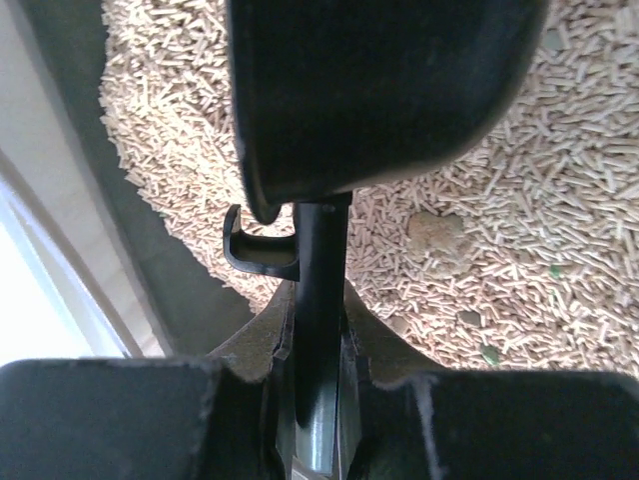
Query: What's the camera depth reading for the spot at pixel (60, 169)?
(A) 9.4 centimetres (B) 13.9 centimetres
Result: B
Query: distance from camera to the scoop at (379, 90)?
(A) 6.2 centimetres (B) 22.3 centimetres (C) 11.8 centimetres
Result: A
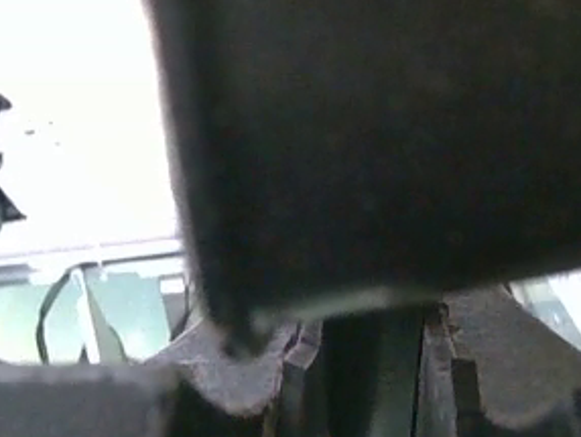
Query: What's the camera depth reading for the spot at pixel (110, 139)?
(A) 57.3 centimetres (B) 29.9 centimetres
Result: A
Query: distance from camera to the spot at pixel (53, 84)?
(A) 78.1 centimetres (B) 35.5 centimetres
Result: A
